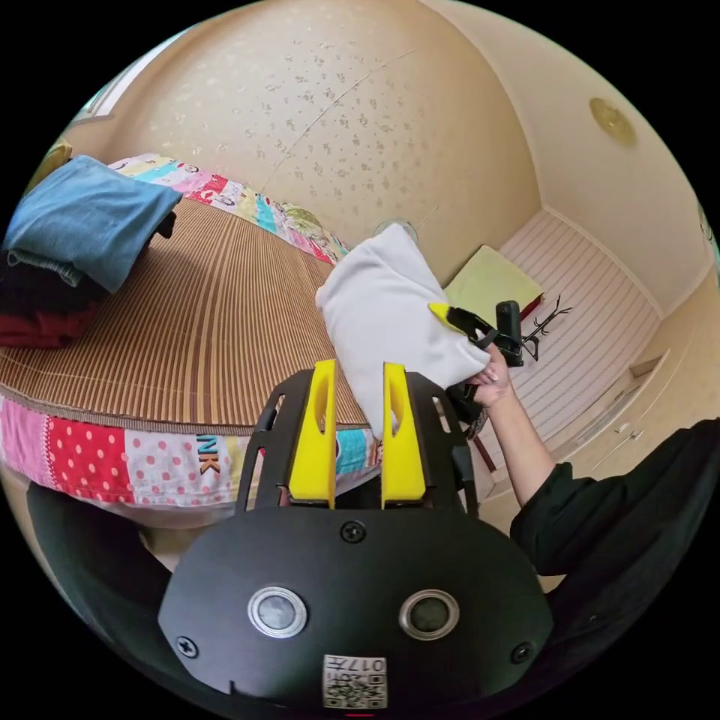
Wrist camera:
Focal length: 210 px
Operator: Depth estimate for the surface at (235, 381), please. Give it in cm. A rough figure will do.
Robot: approximately 27 centimeters
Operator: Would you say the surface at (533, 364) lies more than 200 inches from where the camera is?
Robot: no
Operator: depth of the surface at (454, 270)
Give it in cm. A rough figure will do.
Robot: approximately 256 centimeters
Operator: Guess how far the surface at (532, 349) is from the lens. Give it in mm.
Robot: approximately 2051 millimeters
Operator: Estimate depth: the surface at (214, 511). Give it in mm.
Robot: approximately 186 millimeters
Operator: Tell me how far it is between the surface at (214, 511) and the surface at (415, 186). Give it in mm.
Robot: approximately 2372 millimeters
